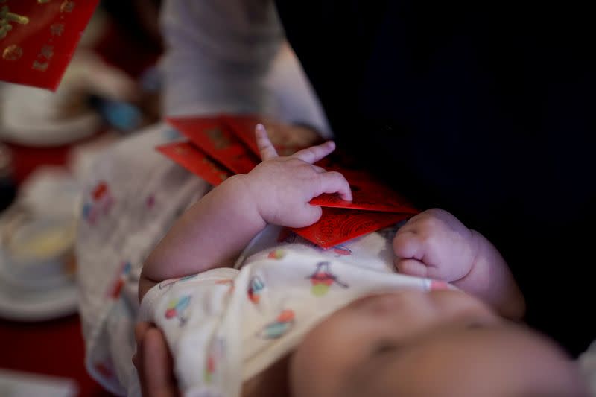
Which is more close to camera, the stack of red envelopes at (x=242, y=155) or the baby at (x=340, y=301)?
the baby
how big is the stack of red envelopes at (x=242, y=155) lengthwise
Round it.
0.18 m
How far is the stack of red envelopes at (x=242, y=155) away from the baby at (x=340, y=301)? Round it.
0.14 m
